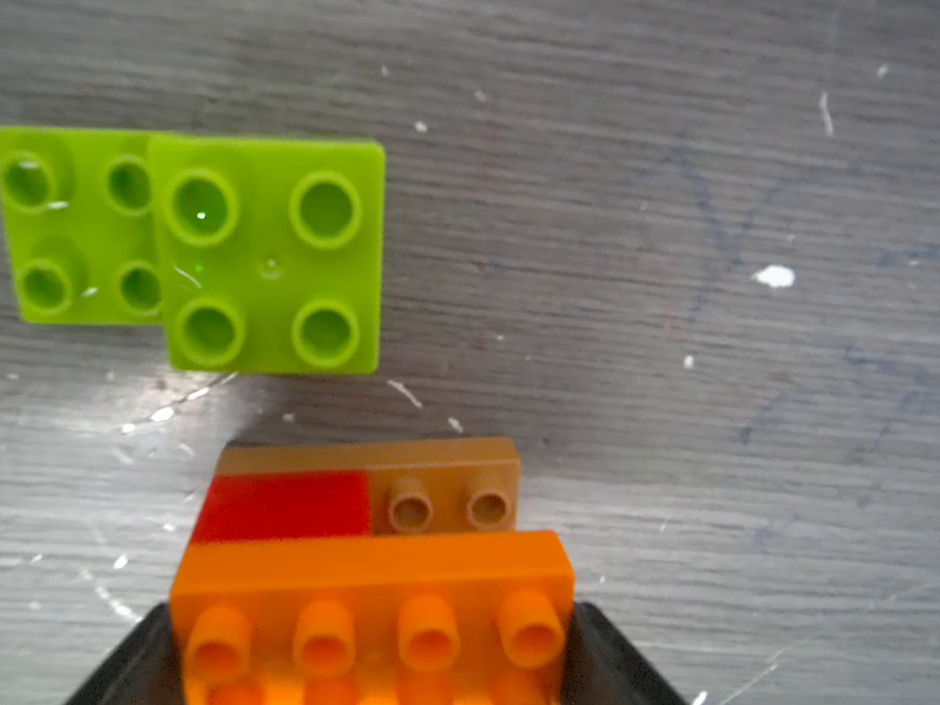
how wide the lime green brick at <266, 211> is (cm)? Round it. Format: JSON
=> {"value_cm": 3}
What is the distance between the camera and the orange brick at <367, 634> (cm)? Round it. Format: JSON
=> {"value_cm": 8}
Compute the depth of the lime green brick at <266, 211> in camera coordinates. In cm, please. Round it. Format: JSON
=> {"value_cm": 7}
